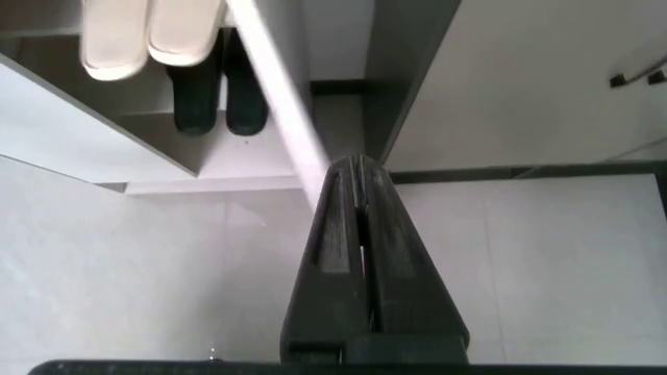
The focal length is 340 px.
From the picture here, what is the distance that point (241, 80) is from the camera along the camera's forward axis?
0.63 metres

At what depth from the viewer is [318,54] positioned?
0.90 meters

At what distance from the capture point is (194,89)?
0.62m

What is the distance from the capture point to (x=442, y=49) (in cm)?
36.0

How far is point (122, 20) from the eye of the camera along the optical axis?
388mm

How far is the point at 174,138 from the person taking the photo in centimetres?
83.6

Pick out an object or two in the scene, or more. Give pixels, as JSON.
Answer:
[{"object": "open door", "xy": [277, 84]}]

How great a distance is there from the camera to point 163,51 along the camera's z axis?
1.255 feet
